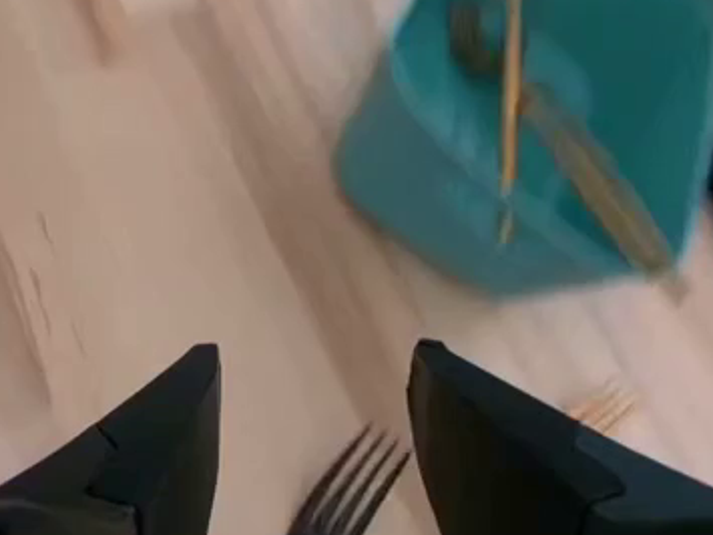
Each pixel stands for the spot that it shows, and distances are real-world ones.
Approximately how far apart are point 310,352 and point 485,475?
198 millimetres

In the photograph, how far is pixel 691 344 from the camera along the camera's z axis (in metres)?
0.378

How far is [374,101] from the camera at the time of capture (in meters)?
0.259

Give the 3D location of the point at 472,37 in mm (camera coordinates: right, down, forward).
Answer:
(63, -128, 373)

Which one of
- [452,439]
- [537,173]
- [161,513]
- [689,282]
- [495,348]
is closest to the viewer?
[161,513]

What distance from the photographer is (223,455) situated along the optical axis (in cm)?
24.6

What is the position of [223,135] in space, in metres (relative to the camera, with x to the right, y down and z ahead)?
(-0.063, -0.061, 0.298)

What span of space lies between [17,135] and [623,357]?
30.9 cm

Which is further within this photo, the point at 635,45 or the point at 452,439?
the point at 635,45

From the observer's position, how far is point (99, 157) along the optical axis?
26.7 cm

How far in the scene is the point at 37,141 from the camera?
0.257m

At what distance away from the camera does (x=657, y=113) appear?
0.349m

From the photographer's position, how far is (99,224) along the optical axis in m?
0.256

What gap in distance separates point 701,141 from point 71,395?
28.8 centimetres

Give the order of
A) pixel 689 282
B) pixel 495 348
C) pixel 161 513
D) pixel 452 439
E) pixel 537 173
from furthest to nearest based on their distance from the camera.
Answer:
pixel 689 282 > pixel 537 173 > pixel 495 348 > pixel 452 439 > pixel 161 513

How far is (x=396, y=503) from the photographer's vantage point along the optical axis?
270 mm

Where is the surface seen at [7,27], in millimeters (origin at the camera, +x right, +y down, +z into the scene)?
(-157, -108, 269)

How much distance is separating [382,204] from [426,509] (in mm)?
130

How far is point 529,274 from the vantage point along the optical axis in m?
0.285

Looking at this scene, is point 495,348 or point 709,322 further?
point 709,322

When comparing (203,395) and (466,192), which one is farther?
(466,192)

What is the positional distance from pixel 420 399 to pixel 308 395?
0.173 meters

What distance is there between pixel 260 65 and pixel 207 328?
14.1 cm
